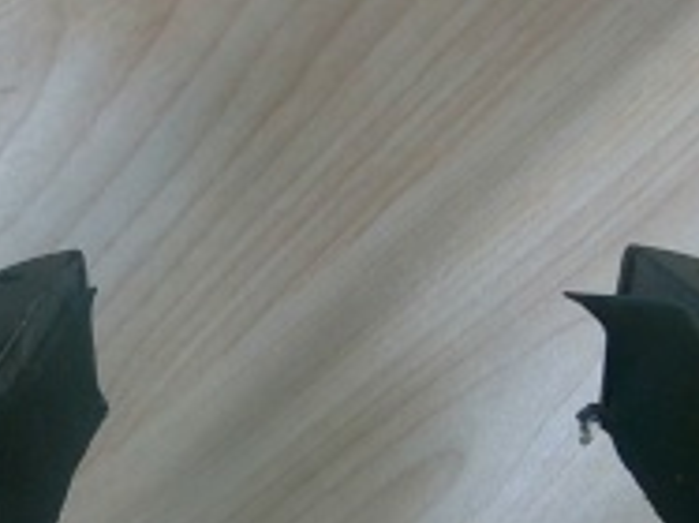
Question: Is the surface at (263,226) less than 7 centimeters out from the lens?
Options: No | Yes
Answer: No

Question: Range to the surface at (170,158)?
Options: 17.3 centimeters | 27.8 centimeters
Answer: 17.3 centimeters

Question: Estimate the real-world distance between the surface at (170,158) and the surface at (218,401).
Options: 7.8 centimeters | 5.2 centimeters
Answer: 5.2 centimeters

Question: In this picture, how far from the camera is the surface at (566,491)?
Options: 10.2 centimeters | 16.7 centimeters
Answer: 16.7 centimeters

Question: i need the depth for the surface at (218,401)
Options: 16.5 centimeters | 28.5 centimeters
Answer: 16.5 centimeters

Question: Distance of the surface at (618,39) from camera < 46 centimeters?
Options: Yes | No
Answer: Yes

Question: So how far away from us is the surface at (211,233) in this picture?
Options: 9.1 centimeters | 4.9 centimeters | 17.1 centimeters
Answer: 17.1 centimeters

